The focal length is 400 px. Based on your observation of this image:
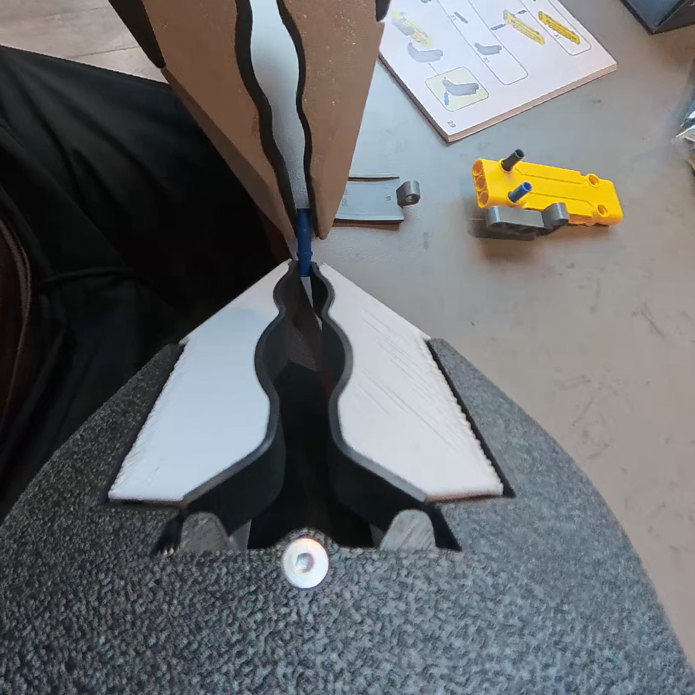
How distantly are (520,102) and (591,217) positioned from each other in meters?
0.075

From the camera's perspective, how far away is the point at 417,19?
205mm

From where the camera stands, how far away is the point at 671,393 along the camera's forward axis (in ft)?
0.605

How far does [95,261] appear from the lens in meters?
0.250

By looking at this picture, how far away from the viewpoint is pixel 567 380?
0.578 ft

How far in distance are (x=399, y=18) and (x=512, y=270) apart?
151mm

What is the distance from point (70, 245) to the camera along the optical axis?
0.242m

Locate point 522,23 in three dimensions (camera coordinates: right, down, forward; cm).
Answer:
(10.0, -18.8, 22.2)

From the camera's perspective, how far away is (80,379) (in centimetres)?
21.9

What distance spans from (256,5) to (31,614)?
0.256 meters

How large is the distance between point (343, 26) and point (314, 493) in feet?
0.482

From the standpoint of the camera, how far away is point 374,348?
0.096 metres

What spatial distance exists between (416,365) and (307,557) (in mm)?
48

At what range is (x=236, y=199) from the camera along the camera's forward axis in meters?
0.313

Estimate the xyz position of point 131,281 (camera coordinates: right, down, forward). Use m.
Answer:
(-0.152, -0.048, 0.263)

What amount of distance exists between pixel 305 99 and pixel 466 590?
0.378 ft

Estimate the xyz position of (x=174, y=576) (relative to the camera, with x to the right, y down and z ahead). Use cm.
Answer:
(-2.2, 2.8, 5.2)

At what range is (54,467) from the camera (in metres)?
0.065
